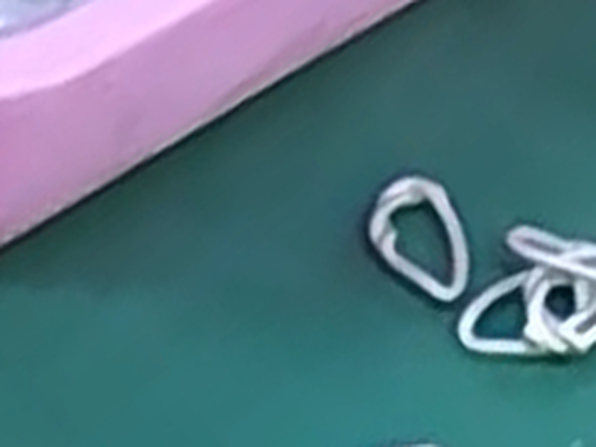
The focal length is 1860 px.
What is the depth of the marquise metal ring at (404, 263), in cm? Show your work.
Endpoints: (426, 176), (426, 298)
True size ≈ 2.5 cm
Size in pixels = 298 - 176 = 122 px
Depth = focal length × true size / size in pixels = 1860 × 2.5 / 122 = 38.1 cm
